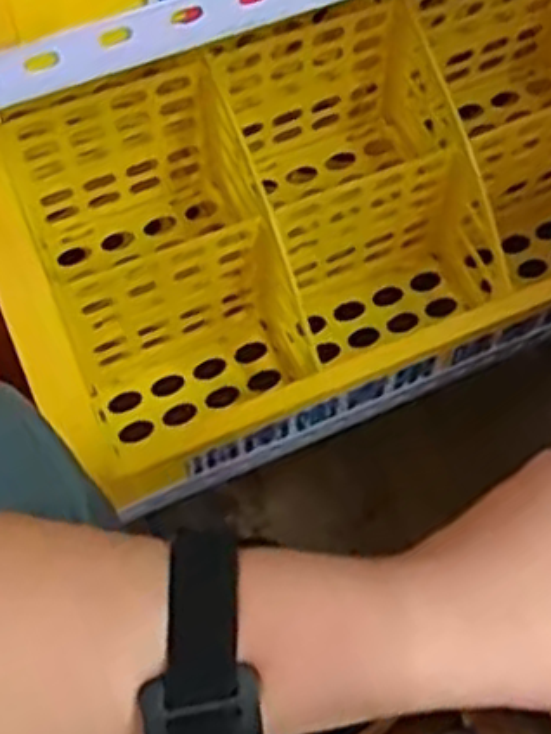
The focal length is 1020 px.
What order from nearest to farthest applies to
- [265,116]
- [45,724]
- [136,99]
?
[45,724]
[136,99]
[265,116]

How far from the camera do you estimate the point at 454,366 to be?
2.486ft

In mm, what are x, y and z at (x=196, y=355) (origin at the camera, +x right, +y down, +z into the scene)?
(-60, -11, 784)

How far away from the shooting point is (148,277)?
27.45 inches

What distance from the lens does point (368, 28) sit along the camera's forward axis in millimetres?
711

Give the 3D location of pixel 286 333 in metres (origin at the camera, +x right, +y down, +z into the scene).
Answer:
(0.009, -0.028, 0.790)

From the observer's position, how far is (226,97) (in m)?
0.70

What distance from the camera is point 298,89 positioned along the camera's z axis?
73.3cm

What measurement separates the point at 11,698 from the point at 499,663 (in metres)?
0.15

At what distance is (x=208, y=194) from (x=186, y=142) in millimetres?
58

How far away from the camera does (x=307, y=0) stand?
1.130ft

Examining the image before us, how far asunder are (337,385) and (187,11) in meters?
0.41

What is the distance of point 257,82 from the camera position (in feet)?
2.34

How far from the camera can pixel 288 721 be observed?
13.41 inches

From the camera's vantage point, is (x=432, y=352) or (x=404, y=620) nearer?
(x=404, y=620)

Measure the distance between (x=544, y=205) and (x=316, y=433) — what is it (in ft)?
0.91

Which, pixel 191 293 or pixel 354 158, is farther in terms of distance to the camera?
pixel 354 158

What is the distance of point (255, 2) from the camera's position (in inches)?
13.18

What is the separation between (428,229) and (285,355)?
15.3 centimetres

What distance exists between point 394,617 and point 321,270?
1.526 ft

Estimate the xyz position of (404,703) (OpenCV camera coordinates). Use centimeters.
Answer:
(4.0, 10.2, 33.9)

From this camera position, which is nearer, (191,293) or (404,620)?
(404,620)

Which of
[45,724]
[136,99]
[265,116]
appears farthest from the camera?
[265,116]
